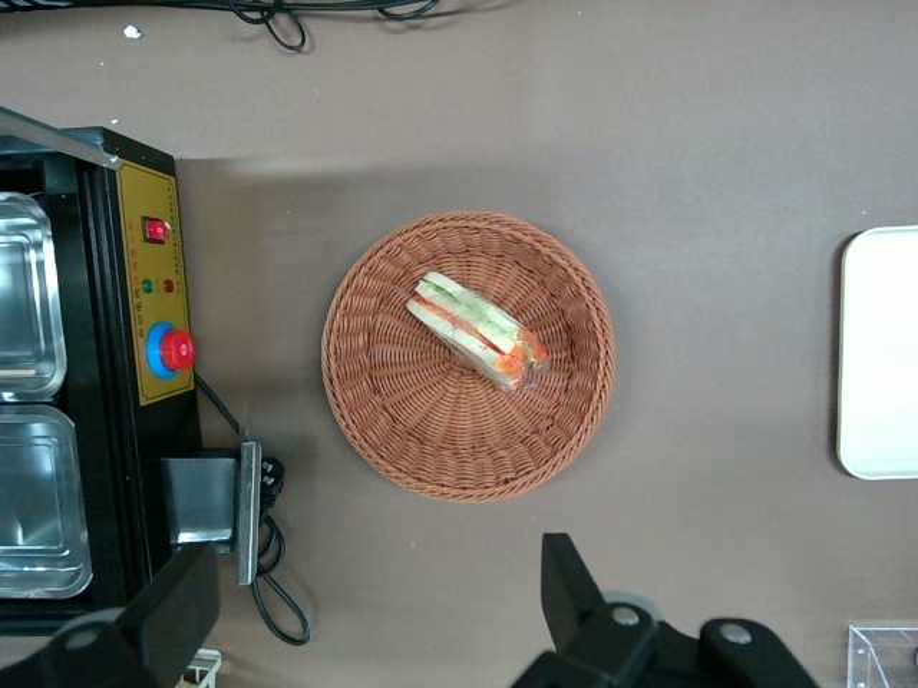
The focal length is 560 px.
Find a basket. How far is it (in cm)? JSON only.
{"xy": [453, 437], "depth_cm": 61.0}
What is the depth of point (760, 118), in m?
0.566
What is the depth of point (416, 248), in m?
0.573
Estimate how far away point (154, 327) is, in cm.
54.1
